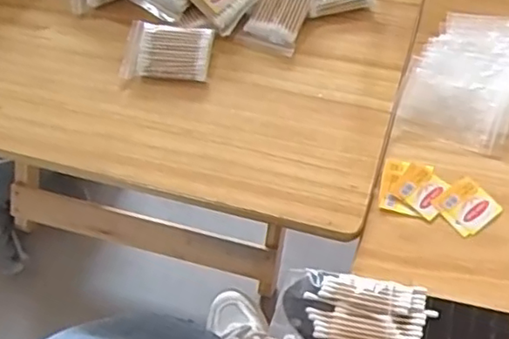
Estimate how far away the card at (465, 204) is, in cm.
54.2
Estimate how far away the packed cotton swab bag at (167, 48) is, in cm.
64.5
